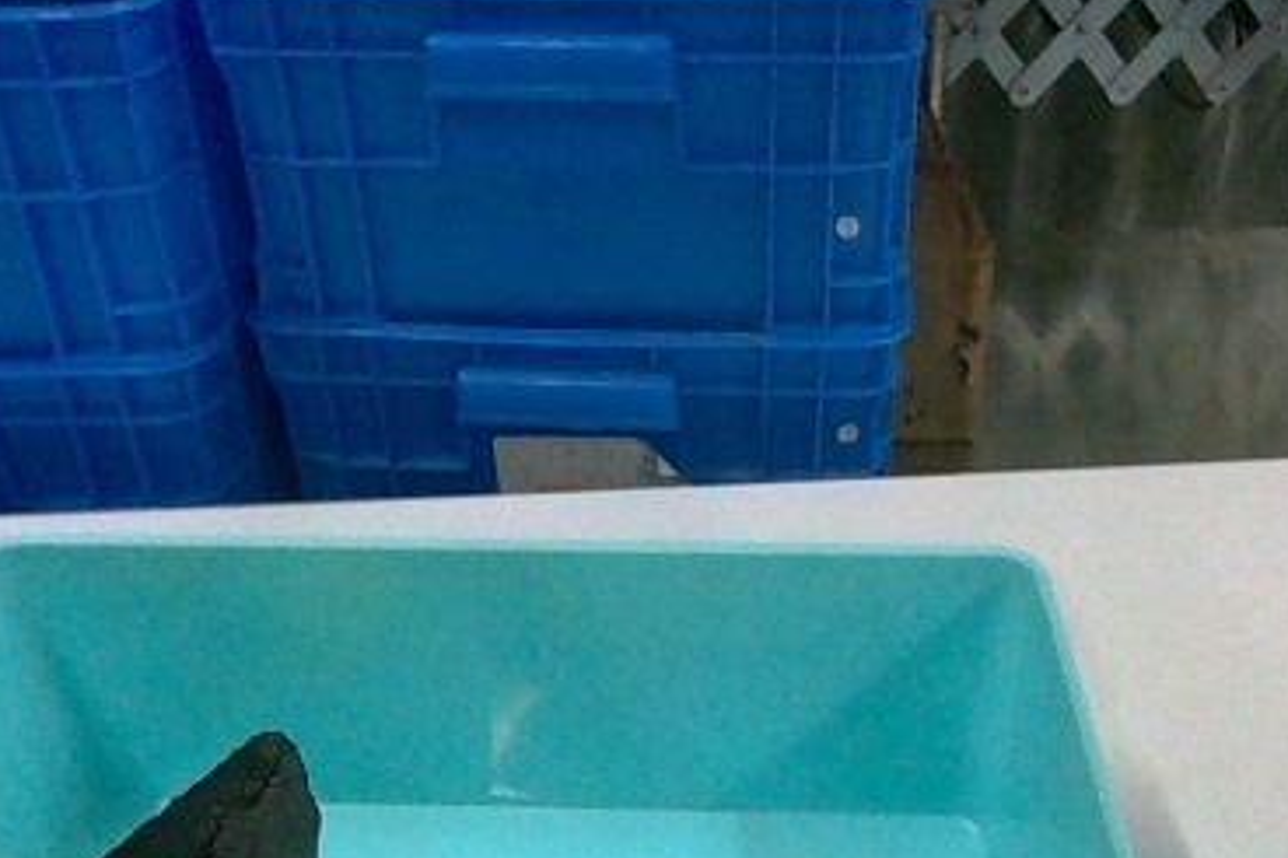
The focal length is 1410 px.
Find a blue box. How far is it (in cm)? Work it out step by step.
Pixel: (477, 155)
Endpoints: (250, 166), (918, 87)
Apparent span = √((918 - 250)² + (166 - 87)²) = 673 px
Real span ≈ 29.7 cm
Distance = focal length · real span / apparent span = 1410 · 29.7 / 673 = 62.2 cm
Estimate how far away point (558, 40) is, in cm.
57.8
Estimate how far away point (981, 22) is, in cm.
146.1
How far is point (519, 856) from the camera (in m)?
0.431
